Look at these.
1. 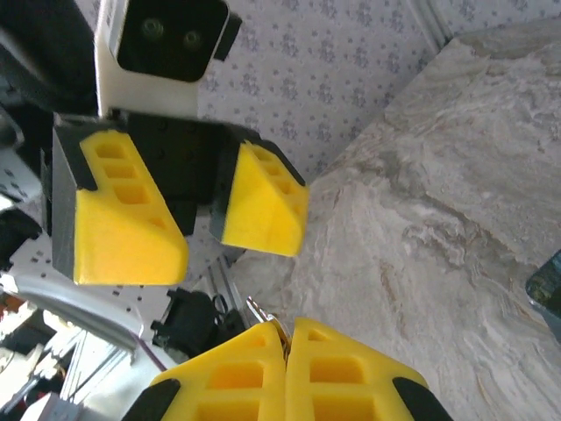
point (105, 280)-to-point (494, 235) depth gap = 27.2 centimeters
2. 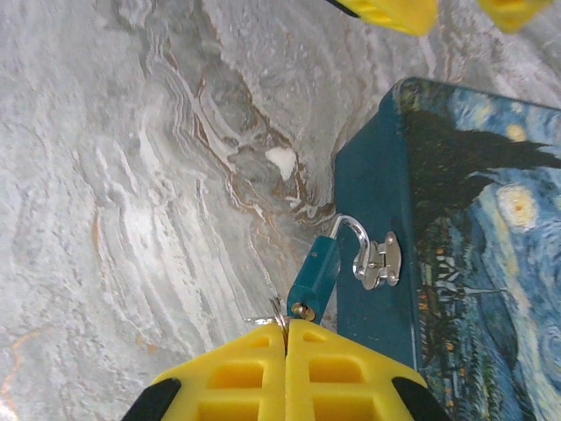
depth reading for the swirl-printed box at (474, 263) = 14.1 centimeters
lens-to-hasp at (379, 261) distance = 15.1 centimeters
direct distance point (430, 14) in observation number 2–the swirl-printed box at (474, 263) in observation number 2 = 12.5 centimeters
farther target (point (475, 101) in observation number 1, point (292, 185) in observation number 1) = Point (475, 101) in observation number 1
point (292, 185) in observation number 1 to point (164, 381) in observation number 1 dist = 11.5 centimeters
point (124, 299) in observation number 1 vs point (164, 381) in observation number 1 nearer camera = Point (164, 381) in observation number 1
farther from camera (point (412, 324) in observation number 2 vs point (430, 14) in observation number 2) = Point (430, 14) in observation number 2
